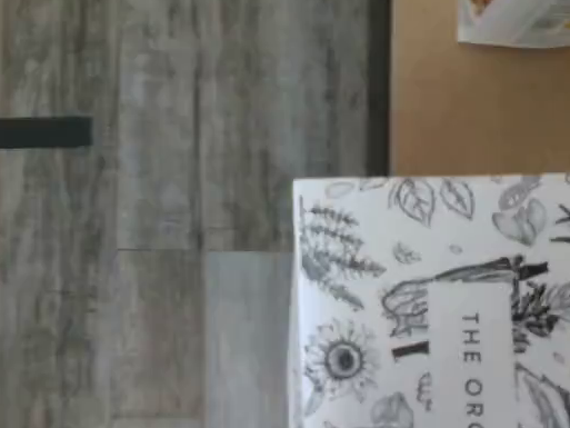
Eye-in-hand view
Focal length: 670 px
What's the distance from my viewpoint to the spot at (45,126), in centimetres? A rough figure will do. 41cm
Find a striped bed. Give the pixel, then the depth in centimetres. I can't answer that: there isn't a striped bed in the photo.
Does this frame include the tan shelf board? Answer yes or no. yes
